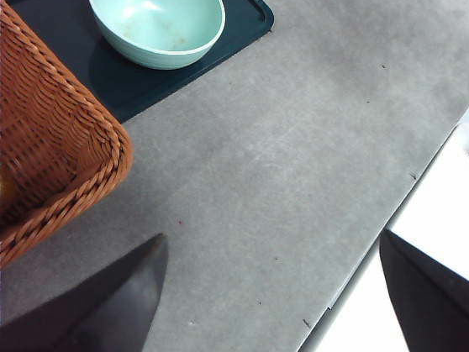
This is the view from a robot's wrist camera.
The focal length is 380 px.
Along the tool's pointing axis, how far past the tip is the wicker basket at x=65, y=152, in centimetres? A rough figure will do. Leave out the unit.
18
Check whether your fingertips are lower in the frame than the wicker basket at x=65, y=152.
yes
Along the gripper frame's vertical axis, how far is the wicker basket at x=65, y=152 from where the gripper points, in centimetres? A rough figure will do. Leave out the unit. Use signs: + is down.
4
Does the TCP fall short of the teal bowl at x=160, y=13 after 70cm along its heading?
no
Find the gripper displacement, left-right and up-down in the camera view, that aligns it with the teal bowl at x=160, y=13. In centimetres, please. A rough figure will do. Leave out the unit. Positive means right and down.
[-12, -7]
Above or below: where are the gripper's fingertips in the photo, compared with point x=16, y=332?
above
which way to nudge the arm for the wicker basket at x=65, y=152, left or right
left
